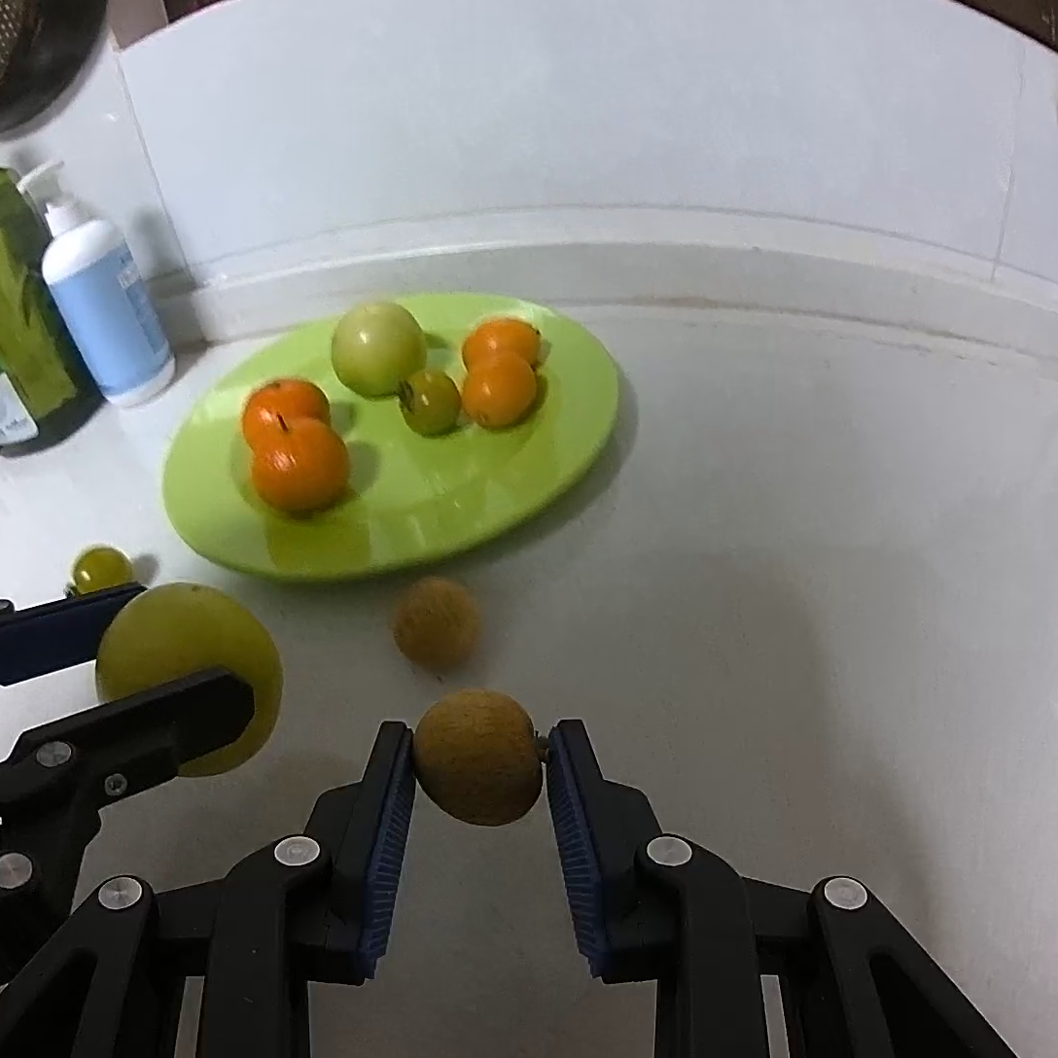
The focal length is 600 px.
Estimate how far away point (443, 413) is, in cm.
25.6
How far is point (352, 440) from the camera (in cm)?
28.0
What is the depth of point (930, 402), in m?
0.259
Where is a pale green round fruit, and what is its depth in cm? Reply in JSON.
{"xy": [376, 344], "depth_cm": 27.5}
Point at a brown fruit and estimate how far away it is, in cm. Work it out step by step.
Pixel: (474, 743)
Endpoints: (477, 689), (477, 824)
Size in the image = 824 - 689 = 135 px
True size ~ 2.6 cm
Distance from the camera = focal length * true size / size in the image = 600 * 2.6 / 135 = 11.6 cm
